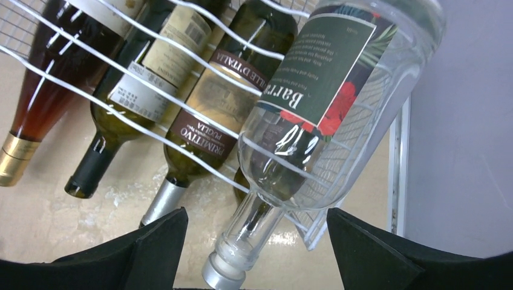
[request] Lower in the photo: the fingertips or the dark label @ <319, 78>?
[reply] the fingertips
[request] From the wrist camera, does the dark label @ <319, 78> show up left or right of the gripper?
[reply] right
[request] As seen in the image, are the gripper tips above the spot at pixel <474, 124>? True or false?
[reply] false
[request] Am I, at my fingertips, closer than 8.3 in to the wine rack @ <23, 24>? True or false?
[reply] false
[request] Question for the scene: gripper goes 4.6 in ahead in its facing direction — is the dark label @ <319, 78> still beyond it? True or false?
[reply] false
